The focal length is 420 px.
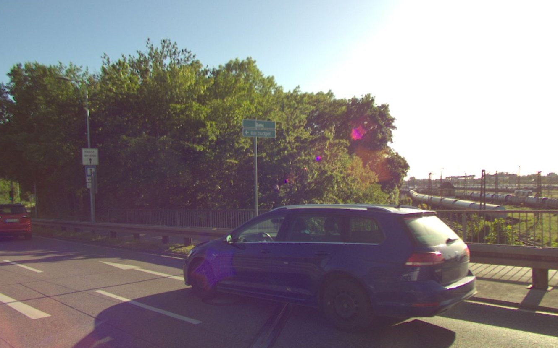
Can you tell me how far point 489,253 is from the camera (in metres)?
4.05

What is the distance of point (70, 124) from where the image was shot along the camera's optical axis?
2814 centimetres

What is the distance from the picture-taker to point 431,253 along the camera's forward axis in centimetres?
431

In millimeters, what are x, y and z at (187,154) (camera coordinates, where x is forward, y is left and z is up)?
(20857, 4602, 973)

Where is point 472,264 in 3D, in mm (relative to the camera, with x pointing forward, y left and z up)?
(4069, -1820, -834)

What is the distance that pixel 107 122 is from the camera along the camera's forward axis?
24956mm

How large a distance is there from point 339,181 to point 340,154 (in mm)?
5812

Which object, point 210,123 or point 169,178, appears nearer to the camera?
point 169,178

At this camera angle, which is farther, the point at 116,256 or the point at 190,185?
the point at 190,185

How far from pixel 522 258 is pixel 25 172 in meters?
34.5

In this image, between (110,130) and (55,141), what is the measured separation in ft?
22.2

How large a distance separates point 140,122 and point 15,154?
1089 centimetres

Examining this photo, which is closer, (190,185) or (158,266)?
(158,266)

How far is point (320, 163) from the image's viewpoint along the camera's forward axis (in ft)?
64.5

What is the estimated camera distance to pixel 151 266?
10122 millimetres

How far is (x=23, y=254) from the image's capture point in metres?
13.1

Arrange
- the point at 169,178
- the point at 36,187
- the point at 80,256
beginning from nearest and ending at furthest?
1. the point at 80,256
2. the point at 169,178
3. the point at 36,187

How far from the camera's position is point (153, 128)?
24669mm

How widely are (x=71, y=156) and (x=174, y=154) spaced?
10433 mm

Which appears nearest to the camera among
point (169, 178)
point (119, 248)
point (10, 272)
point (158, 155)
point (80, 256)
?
point (10, 272)

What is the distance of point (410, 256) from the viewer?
441cm

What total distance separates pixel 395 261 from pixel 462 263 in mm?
639

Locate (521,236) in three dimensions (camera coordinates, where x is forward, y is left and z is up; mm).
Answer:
(4001, -2212, -562)
